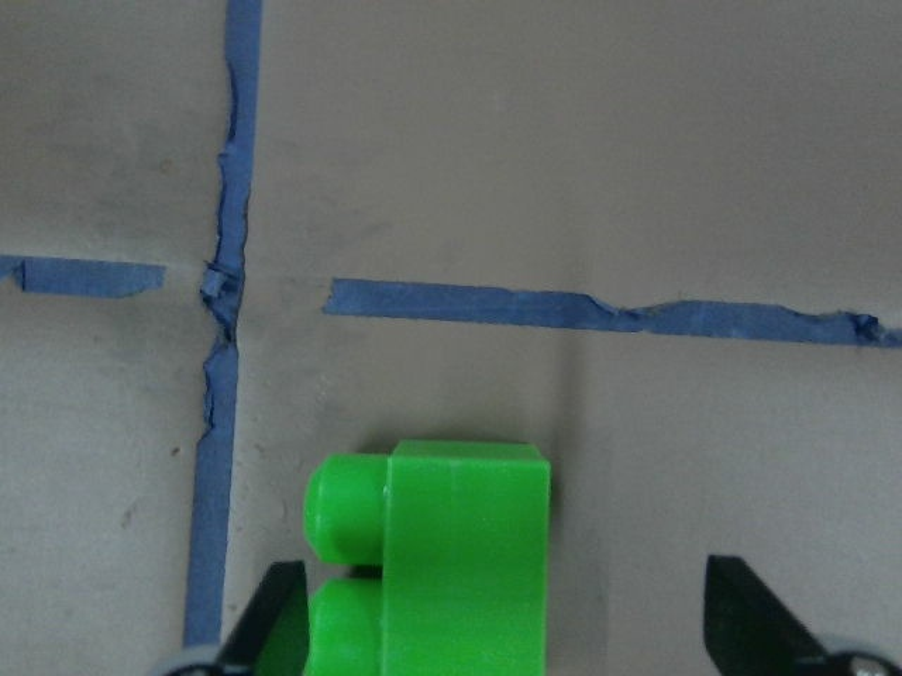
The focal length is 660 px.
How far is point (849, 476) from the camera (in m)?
0.182
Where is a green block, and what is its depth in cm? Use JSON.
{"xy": [448, 514], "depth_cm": 14.9}
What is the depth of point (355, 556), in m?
0.156
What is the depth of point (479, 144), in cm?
18.3
